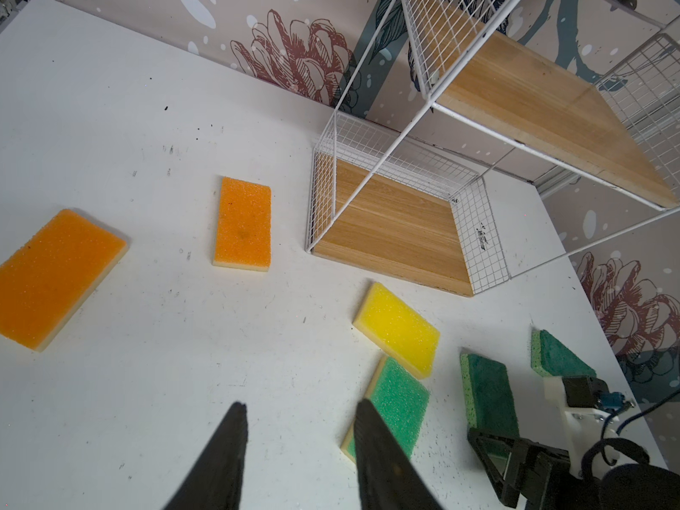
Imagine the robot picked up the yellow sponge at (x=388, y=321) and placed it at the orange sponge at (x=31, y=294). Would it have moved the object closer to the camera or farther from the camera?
closer
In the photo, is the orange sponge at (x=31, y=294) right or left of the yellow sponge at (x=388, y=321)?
left
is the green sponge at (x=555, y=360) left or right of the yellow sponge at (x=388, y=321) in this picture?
right
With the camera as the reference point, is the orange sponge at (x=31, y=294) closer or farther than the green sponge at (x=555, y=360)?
closer
